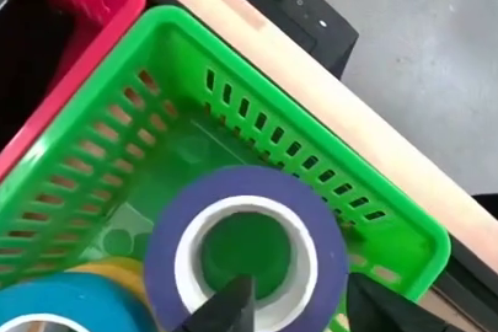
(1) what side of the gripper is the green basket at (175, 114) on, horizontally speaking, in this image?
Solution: left
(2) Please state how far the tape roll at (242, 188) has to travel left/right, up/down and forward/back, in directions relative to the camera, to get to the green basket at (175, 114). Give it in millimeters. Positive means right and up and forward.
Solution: (-29, 32, 40)
